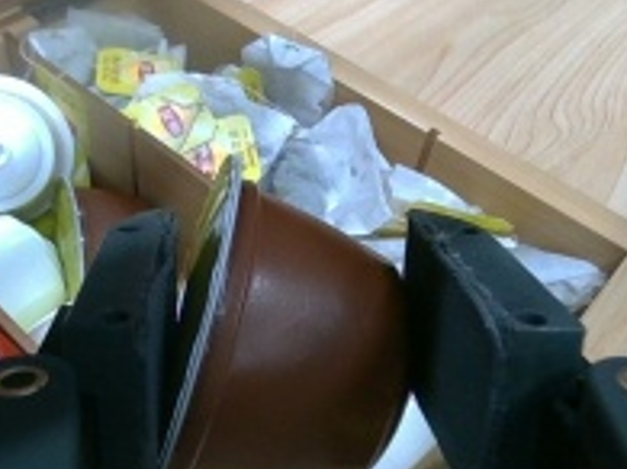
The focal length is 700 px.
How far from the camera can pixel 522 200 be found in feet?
0.733

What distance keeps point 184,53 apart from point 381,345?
22.3cm

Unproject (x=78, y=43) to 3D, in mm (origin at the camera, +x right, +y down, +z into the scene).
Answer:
(-89, -73, 255)

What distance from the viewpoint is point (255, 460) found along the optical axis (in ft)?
0.258

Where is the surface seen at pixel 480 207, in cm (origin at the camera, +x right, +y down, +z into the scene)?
(5.2, -0.9, 23.2)

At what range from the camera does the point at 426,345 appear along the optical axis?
0.085 metres

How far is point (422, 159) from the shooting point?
238mm

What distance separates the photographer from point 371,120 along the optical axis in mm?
244

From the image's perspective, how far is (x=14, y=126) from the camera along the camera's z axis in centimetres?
21.0

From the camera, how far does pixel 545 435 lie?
0.068 meters

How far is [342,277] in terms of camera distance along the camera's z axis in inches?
3.40

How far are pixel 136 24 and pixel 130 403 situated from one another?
238 millimetres

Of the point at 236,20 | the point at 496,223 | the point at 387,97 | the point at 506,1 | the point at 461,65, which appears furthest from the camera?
the point at 506,1

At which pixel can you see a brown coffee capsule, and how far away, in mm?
(297, 374), 78 mm

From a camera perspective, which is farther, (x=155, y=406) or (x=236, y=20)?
(x=236, y=20)

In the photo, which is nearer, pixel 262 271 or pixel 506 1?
pixel 262 271

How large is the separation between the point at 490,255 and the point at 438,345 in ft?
0.039

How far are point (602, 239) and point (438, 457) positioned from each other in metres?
0.079
